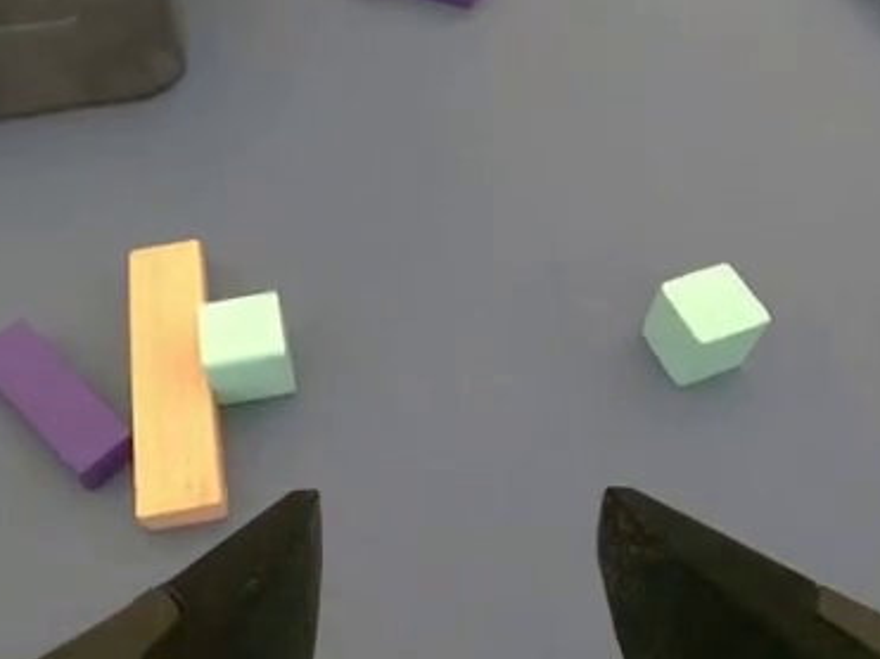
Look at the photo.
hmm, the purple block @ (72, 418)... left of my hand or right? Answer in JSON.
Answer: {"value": "left"}
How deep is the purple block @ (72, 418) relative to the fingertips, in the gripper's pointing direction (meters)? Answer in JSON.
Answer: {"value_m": 0.159}
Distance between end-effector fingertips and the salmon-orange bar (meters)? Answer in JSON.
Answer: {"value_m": 0.182}
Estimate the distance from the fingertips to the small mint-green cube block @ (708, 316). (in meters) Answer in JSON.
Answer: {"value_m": 0.199}
